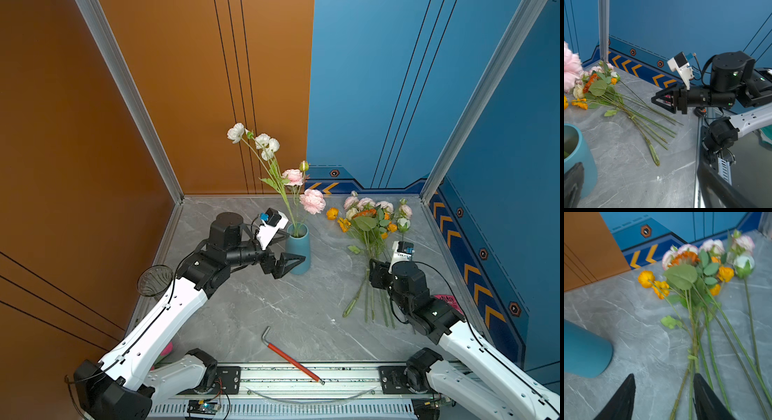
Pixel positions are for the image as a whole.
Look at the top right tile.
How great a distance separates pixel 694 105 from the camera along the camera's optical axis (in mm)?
341

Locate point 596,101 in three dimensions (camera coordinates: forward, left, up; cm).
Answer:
(48.3, 33.3, 0.9)

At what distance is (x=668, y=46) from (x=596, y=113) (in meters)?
0.514

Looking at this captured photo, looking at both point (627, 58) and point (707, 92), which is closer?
point (707, 92)

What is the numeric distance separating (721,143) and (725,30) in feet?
1.537

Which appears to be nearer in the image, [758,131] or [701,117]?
[701,117]

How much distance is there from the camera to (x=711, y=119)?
71.1 cm

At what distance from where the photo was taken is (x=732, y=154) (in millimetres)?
594

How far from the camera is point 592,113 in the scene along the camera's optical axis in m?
0.442

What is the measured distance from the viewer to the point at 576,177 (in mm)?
68

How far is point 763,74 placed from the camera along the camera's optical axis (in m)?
0.350

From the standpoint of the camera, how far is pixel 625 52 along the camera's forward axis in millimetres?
743

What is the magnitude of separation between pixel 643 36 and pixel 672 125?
503mm

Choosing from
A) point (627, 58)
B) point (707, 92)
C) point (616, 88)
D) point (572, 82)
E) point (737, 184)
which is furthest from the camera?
point (627, 58)

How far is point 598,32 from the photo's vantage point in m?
0.658

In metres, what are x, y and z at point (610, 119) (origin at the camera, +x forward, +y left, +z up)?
(0.460, 0.247, -0.062)

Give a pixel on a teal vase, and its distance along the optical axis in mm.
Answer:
(587, 162), 203 mm

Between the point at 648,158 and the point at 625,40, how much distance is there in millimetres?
661
